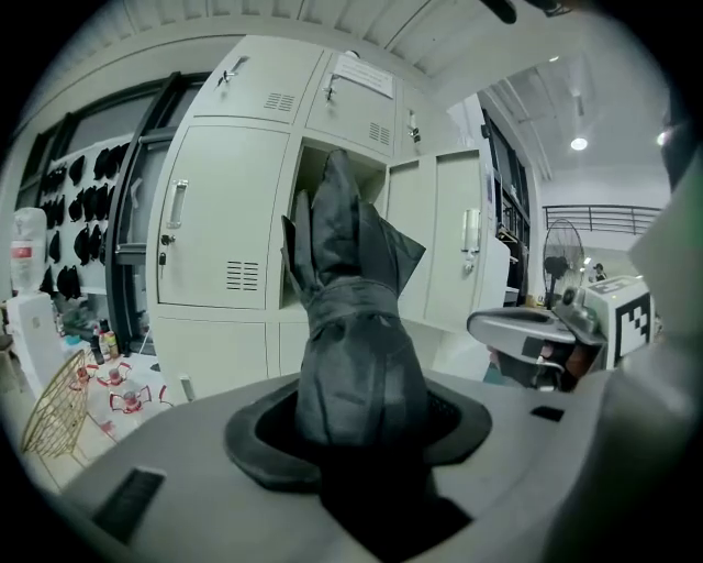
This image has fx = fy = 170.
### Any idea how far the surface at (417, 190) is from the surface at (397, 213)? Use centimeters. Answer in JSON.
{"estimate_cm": 8.0}

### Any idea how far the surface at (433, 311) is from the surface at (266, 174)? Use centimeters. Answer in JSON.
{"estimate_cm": 47.8}

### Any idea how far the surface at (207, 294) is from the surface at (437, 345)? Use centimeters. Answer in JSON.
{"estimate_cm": 75.8}

